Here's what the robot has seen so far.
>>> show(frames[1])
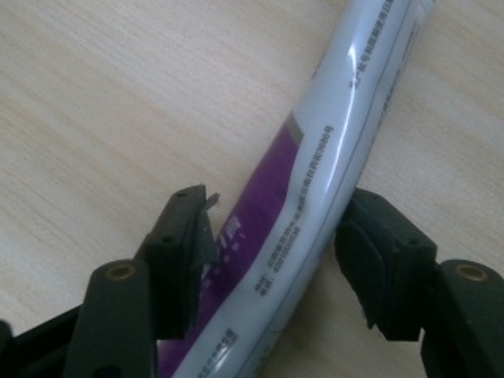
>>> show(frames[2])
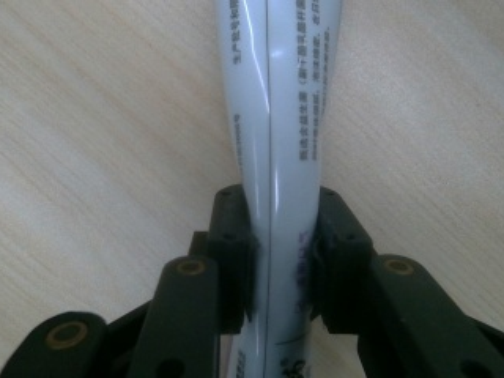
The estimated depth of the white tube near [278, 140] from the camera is 8 centimeters.
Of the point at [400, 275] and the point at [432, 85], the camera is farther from the point at [432, 85].
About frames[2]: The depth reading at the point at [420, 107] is 11 centimeters.
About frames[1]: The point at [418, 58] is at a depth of 12 centimeters.
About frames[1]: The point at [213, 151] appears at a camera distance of 13 centimeters.
